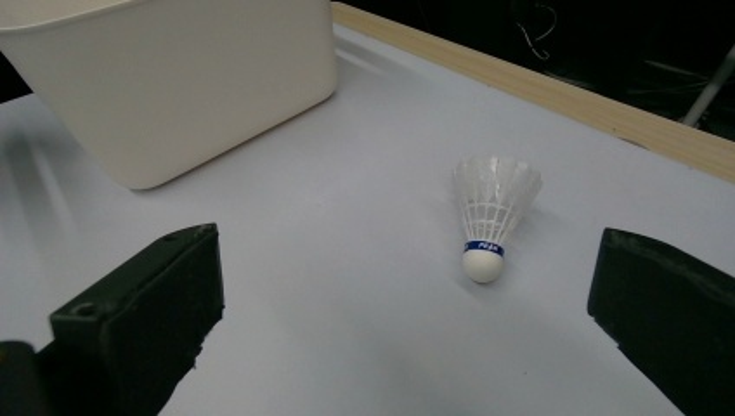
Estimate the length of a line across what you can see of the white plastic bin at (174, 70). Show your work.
Actual span ≈ 24.1 cm
Edges: (37, 94), (331, 94)
Apparent span = 331 - 37 = 294 px
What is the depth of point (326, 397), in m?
0.209
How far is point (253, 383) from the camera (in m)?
0.217
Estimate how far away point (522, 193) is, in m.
0.248
